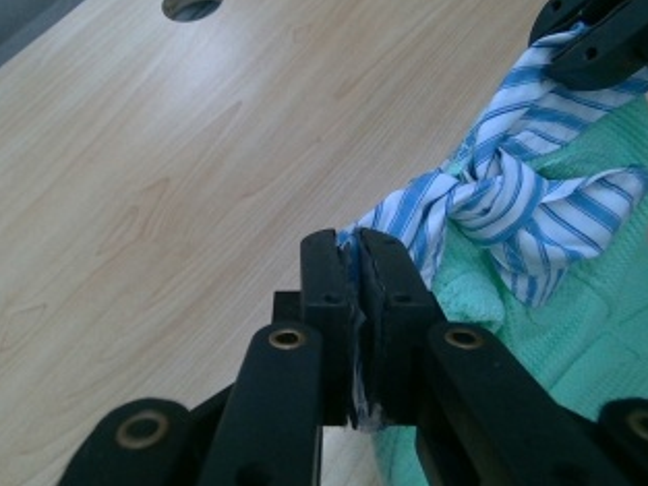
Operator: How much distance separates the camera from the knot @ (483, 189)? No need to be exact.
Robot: 10 cm.
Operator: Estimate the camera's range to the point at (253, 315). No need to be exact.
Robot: 23 cm.
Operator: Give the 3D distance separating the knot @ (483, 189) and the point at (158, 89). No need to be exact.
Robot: 27 cm.
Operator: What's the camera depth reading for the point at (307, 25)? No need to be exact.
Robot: 32 cm.
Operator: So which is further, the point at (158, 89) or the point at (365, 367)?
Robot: The point at (158, 89).
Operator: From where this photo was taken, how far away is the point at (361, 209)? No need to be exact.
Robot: 25 cm.
